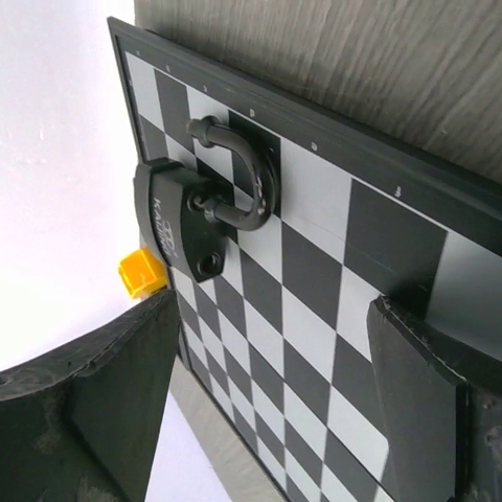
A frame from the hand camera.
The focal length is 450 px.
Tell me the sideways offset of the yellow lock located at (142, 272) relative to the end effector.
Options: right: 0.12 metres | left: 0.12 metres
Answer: left: 0.12 metres
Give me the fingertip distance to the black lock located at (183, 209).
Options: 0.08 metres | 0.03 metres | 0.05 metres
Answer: 0.08 metres
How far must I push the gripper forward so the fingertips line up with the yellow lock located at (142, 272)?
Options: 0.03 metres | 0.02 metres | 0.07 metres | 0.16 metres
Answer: 0.16 metres
